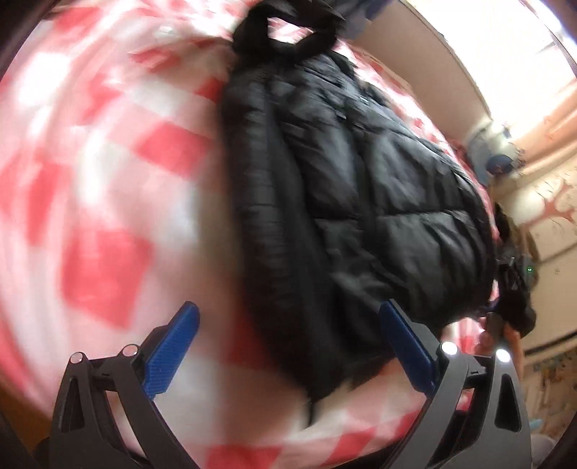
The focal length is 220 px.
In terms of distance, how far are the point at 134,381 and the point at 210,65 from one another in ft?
1.045

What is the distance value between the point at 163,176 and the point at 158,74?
13.7cm

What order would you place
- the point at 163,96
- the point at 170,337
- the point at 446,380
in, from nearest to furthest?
the point at 446,380, the point at 170,337, the point at 163,96

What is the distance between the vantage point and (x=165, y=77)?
0.158 meters

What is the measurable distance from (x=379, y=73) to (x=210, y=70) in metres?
0.807

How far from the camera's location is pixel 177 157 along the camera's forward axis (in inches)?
5.87

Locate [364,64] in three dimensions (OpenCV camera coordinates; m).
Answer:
(0.279, -0.669, 0.607)

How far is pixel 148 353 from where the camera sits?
0.064 meters

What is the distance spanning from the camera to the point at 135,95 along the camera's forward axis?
13.2 cm

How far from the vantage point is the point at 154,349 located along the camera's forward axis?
0.217 feet

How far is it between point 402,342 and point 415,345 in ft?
0.037

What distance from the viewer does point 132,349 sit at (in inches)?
2.46

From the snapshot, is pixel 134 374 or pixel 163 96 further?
pixel 163 96

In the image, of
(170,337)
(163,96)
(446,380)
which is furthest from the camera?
(163,96)

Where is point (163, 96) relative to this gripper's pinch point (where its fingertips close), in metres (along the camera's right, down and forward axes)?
(-0.124, -0.175, 0.024)

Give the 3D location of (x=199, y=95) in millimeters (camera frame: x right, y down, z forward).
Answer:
(-96, -153, 181)

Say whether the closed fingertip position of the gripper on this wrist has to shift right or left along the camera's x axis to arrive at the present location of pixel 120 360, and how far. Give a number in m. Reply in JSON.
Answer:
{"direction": "left", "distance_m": 0.061}

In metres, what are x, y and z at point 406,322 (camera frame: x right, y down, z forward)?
(0.052, 0.037, 0.085)

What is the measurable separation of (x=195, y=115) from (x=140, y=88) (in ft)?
0.228

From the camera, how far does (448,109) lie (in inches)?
32.14

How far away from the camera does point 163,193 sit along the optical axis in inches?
5.30

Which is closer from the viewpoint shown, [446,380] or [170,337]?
[446,380]

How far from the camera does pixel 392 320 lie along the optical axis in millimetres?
95

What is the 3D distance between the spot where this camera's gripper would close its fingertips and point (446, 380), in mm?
99
